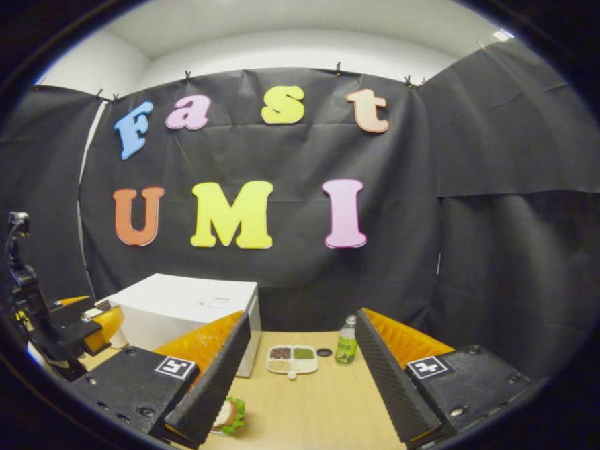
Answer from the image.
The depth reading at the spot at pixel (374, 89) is 863 mm.
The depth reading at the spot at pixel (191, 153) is 843 mm.
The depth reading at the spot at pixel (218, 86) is 841 mm.
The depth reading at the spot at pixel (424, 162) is 836 mm.
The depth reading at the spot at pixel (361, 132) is 860 mm.
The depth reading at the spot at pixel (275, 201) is 873 mm.
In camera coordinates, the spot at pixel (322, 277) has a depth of 855 mm.
